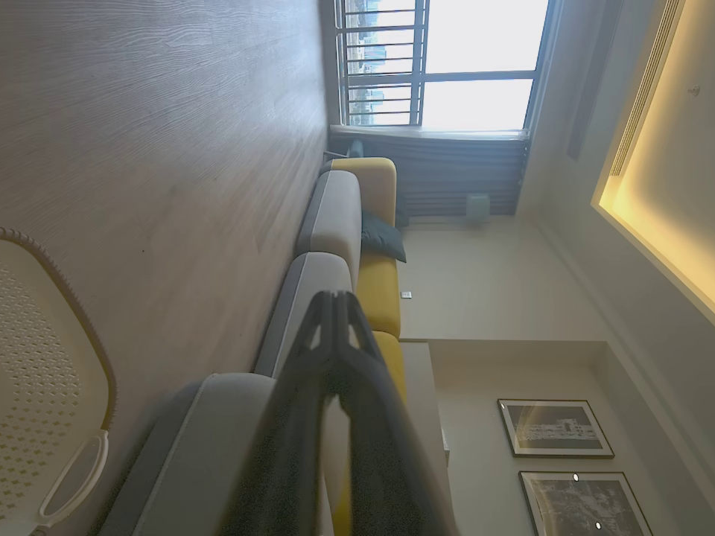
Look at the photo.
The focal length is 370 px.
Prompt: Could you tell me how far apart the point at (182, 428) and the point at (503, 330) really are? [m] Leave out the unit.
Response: 2.42

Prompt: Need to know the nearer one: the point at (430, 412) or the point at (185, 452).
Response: point at (185, 452)

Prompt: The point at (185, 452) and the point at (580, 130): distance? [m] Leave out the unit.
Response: 3.61

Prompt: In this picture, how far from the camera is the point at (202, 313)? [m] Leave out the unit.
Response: 1.04

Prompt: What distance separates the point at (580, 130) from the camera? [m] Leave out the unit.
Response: 3.09

